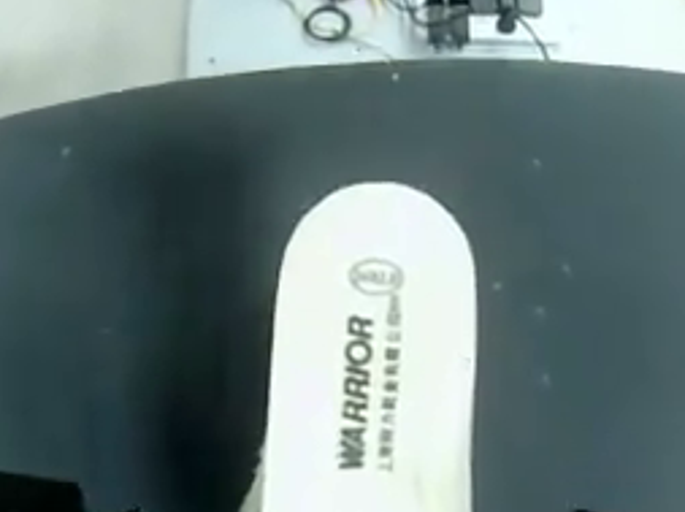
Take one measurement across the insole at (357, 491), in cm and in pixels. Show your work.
Real size ≈ 6.9 cm
Edges: (265, 494), (470, 489)
Apparent size = √((470 - 265)² + (494 - 489)²) = 205 px
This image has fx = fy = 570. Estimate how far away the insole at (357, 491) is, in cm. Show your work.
Distance = focal length · real size / apparent size = 570 · 6.9 / 205 = 19.2 cm
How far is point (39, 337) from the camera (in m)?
0.368
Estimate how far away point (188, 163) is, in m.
0.341
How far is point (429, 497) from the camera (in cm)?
18.6
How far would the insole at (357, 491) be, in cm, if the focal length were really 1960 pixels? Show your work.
Distance = focal length · real size / apparent size = 1960 · 6.9 / 205 = 66.0 cm
